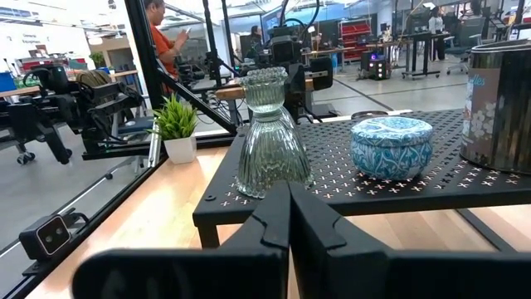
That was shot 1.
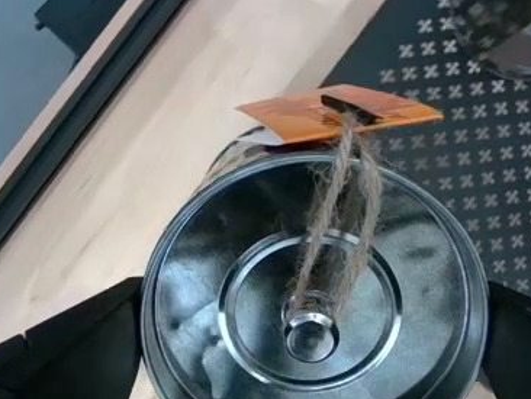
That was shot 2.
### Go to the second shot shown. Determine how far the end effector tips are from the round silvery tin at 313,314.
1.6 centimeters

